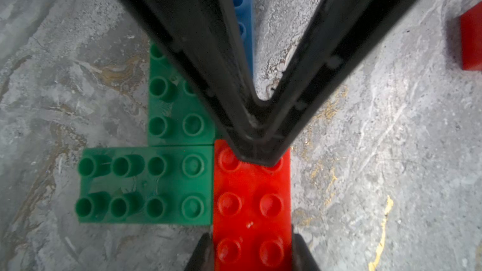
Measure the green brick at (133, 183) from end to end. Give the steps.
Physical span ≈ 6.3 cm
Edges: (80, 182), (212, 185)
Span in pixels = √((212 − 80)² + (185 − 182)²) = 132 px
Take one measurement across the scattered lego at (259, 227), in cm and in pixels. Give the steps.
Physical span ≈ 3.3 cm
Edges: (213, 227), (291, 227)
Span in pixels = 291 − 213 = 78 px
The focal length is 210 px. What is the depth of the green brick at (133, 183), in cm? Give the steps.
Depth = focal length × physical span ÷ span in pixels = 210 × 6.3 ÷ 132 = 10.0 cm
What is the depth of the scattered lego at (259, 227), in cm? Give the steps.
Depth = focal length × physical span ÷ span in pixels = 210 × 3.3 ÷ 78 = 8.9 cm
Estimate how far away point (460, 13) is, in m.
0.12
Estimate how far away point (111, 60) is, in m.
0.14
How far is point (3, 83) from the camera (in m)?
0.15
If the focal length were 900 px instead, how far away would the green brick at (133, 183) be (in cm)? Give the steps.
Depth = focal length × physical span ÷ span in pixels = 900 × 6.3 ÷ 132 = 43.0 cm
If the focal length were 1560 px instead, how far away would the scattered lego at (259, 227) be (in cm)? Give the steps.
Depth = focal length × physical span ÷ span in pixels = 1560 × 3.3 ÷ 78 = 66.0 cm
